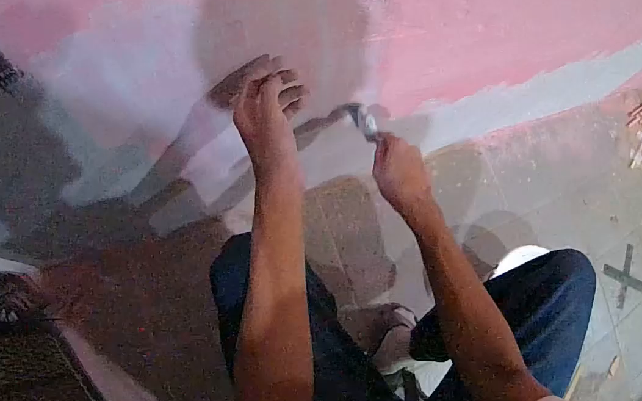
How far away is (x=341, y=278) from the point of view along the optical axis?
1095mm

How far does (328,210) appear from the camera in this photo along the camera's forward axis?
1155mm

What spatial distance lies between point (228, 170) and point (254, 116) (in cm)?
42.3

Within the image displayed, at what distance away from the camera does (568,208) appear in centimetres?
124.0

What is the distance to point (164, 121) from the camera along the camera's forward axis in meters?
0.51

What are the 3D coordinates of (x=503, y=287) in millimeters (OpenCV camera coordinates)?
(314, 158, 586)

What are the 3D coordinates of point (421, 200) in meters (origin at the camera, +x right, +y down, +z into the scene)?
(0.127, 0.001, 0.462)

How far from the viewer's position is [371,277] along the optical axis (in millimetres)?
1088

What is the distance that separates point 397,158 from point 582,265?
0.41 meters

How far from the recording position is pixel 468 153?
1.24m

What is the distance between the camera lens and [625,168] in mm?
1361

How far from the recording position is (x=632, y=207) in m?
1.30

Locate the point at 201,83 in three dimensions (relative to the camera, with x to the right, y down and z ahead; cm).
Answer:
(-15.7, -14.8, 45.0)

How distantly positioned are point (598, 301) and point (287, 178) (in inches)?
56.64

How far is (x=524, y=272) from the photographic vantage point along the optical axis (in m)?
0.59
